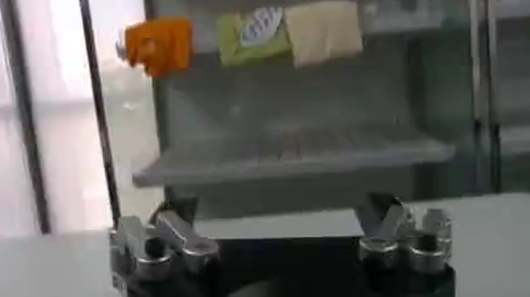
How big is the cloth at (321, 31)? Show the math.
Real size ≈ 18.6 cm
Edges: (290, 38), (359, 24)
Apparent size = √((359 − 290)² + (38 − 24)²) = 70 px
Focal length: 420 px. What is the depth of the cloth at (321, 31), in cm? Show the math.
Depth = focal length × real size ÷ apparent size = 420 × 18.6 ÷ 70 = 111.6 cm
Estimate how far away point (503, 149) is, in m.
1.101
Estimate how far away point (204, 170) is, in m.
1.168
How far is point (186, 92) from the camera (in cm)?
151.7
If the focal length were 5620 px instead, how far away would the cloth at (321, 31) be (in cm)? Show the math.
Depth = focal length × real size ÷ apparent size = 5620 × 18.6 ÷ 70 = 1493.3 cm
